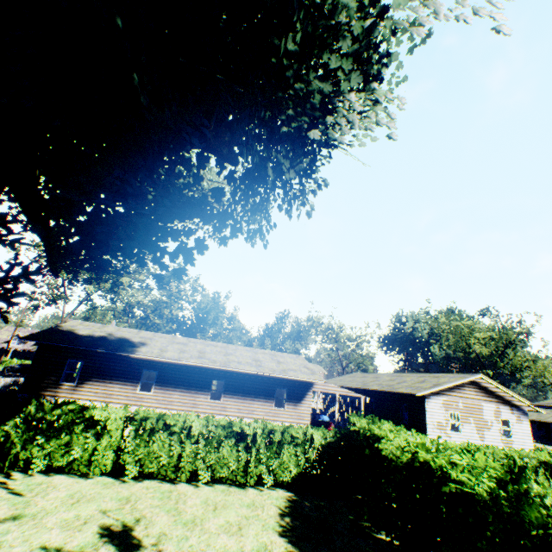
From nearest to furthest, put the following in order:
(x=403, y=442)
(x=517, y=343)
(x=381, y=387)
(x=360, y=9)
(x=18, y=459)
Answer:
(x=360, y=9)
(x=403, y=442)
(x=18, y=459)
(x=381, y=387)
(x=517, y=343)

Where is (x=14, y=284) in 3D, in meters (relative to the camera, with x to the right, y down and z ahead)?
(-7.31, 0.23, 7.70)

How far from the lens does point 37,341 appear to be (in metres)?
18.1

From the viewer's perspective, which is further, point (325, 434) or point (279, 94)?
point (325, 434)

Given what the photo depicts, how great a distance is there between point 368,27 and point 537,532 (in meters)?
8.61

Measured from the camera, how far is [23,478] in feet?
29.5

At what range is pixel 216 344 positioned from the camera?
26062 mm

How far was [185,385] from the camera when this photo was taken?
2048 cm

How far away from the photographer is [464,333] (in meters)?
70.9

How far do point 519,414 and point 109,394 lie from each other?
1293 inches

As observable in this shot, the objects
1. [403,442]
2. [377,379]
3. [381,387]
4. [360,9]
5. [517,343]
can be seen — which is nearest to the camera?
[360,9]

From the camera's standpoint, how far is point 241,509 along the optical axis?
8906 millimetres

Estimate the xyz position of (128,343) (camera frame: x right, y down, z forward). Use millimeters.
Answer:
(-11288, 5167, 21062)

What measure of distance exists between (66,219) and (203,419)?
9954 mm

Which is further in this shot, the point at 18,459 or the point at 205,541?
the point at 18,459

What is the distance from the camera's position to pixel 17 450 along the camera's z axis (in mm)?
9672

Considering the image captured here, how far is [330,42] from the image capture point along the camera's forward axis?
7387mm

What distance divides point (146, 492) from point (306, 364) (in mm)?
17853

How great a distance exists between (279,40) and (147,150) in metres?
3.73

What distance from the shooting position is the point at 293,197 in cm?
1018

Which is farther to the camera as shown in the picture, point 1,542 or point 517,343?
point 517,343

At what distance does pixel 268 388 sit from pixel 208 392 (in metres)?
4.64

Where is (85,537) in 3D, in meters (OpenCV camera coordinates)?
(-4.46, 6.14, 6.47)
